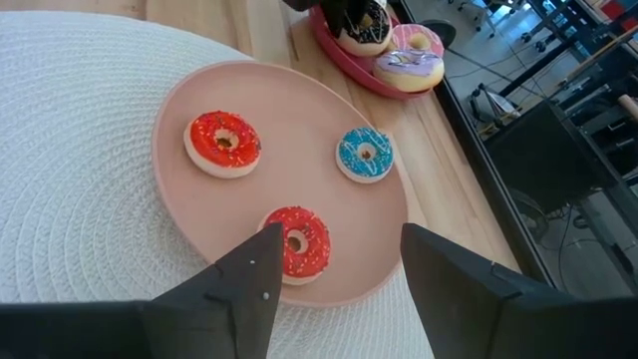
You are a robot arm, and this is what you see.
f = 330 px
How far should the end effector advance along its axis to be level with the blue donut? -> Around 17 centimetres
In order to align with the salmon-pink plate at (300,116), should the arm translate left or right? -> Left
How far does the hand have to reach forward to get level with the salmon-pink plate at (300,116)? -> Around 19 centimetres
